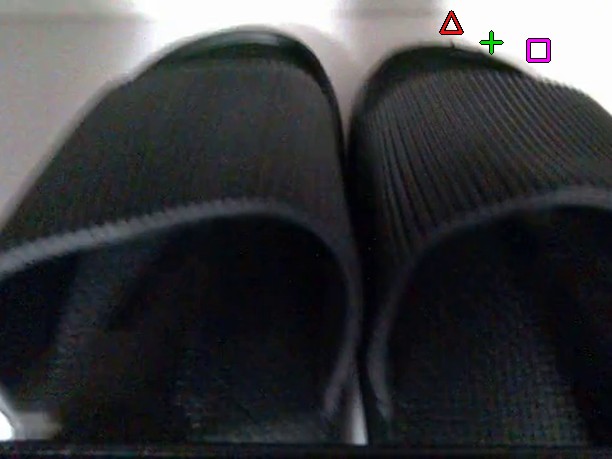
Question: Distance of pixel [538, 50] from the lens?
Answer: Roughly 8.5 inches

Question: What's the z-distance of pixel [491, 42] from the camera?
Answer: Roughly 8.8 inches

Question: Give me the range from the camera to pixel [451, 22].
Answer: Roughly 9.0 inches

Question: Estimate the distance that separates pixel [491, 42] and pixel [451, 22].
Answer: Roughly 1.0 inches

